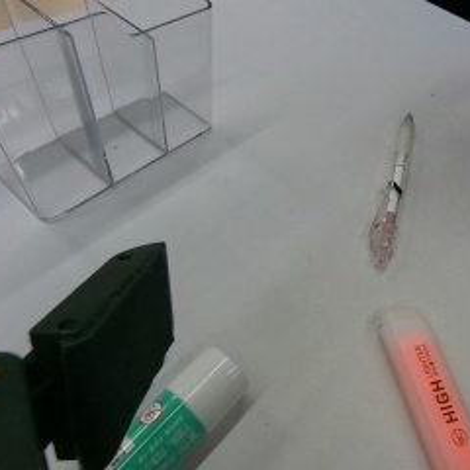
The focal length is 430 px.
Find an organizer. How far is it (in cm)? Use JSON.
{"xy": [73, 77], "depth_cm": 19.3}
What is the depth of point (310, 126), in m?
0.319
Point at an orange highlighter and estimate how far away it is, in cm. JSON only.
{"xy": [455, 449], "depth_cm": 17.9}
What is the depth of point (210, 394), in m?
0.170
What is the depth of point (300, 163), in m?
0.293
